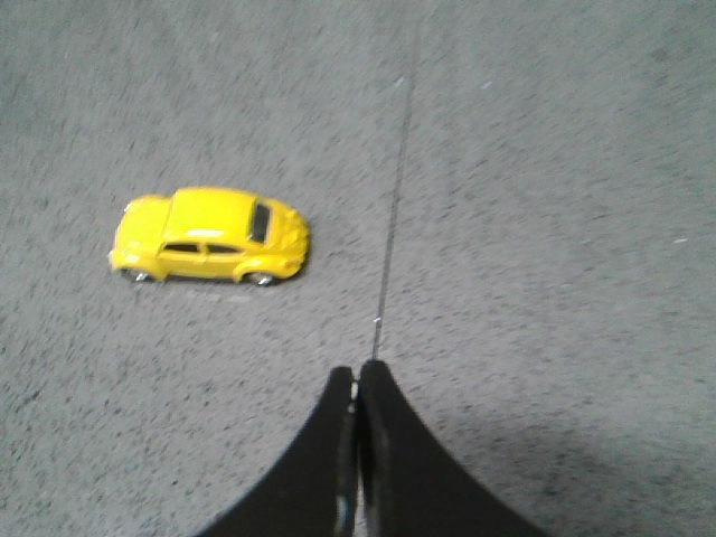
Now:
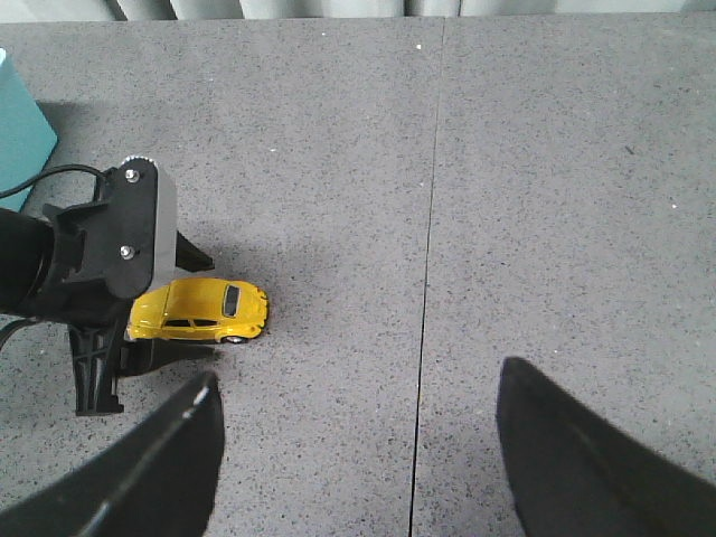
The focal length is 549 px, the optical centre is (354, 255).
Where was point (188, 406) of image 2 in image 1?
on the gripper
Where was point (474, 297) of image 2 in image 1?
[454, 217]
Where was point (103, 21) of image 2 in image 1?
out of view
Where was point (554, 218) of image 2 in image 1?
[561, 130]
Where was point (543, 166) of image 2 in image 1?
[550, 70]
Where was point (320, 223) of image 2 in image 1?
[264, 121]
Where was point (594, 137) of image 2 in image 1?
[614, 41]
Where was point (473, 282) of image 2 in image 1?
[453, 200]
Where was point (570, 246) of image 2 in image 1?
[579, 163]
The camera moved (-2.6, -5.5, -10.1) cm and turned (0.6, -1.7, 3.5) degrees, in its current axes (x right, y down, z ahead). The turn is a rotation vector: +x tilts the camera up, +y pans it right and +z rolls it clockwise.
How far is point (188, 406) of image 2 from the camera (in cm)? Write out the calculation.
Match in image 1: it moves with the camera, so can't triangulate
Estimated depth ≈ 9.5 cm
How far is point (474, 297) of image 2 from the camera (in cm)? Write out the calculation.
Match in image 1: (454, 217)
Lens distortion: small
Corrected for the turn = (454, 217) rotated by (-0.6, 1.7, -3.5) degrees = (468, 216)
Disparity in y = 216 - 297 = -81 px
Pixels from centre = 216 - 255 = -39 px
Depth = (focal length × move down - pixels from centre × move ahead) / disparity = (549 × (-5.5) - (-39) × (-10.1)) / (-81) = (-3019.5 - 393.9) / (-81) = -3413.4 / (-81) = 42.1 cm
